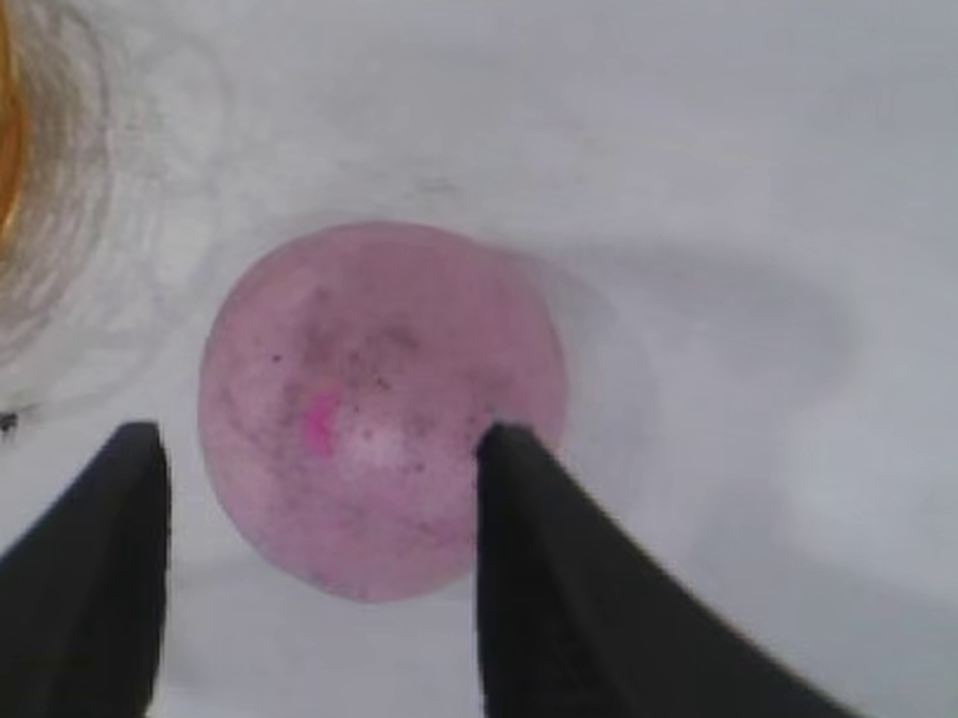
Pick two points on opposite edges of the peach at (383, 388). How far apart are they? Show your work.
Real span ≈ 6.6 cm
Edge pixels: (318, 586), (437, 229)
Span in the image = √((437 - 318)² + (586 - 229)²) = 376 px
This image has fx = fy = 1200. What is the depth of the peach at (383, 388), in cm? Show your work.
Depth = focal length × real span / span in the image = 1200 × 6.6 / 376 = 21.1 cm
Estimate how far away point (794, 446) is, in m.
0.205
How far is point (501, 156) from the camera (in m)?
0.226
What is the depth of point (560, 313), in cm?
21.8
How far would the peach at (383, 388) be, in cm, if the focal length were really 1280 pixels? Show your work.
Depth = focal length × real span / span in the image = 1280 × 6.6 / 376 = 22.5 cm
